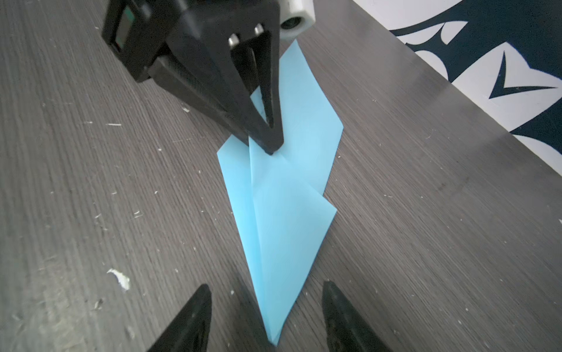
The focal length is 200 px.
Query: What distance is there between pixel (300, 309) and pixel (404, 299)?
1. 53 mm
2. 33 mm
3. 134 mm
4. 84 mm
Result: 4. 84 mm
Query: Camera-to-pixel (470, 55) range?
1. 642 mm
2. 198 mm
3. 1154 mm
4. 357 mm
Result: 4. 357 mm
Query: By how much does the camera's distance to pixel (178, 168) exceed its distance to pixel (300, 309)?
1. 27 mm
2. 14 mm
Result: 1. 27 mm
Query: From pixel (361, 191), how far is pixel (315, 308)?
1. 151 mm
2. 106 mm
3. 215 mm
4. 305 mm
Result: 2. 106 mm
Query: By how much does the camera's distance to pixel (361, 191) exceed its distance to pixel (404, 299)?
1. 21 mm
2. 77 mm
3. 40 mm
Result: 3. 40 mm
